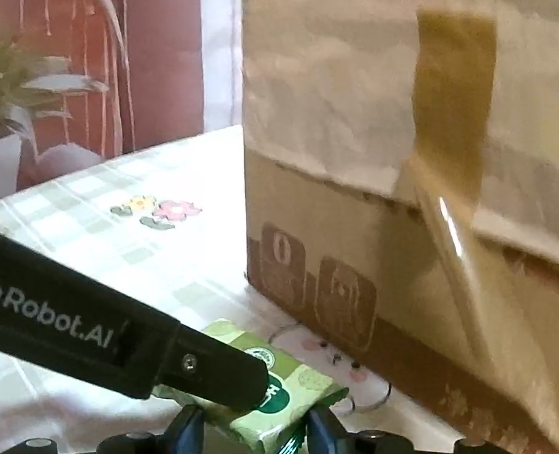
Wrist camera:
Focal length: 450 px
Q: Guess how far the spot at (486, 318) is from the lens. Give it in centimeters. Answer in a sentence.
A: The z-distance from the camera to the spot at (486, 318) is 14.9 cm.
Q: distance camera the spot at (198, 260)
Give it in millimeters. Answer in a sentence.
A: The spot at (198, 260) lies at roughly 305 mm from the camera.
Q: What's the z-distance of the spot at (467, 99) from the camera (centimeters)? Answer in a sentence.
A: The spot at (467, 99) has a depth from the camera of 13.2 cm.
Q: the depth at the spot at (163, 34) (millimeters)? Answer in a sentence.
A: The distance from the camera to the spot at (163, 34) is 534 mm.
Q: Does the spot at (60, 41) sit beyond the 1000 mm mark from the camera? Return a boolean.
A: False
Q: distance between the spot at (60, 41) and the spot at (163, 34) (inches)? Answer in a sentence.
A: distance from the spot at (60, 41) to the spot at (163, 34) is roughly 5.2 in
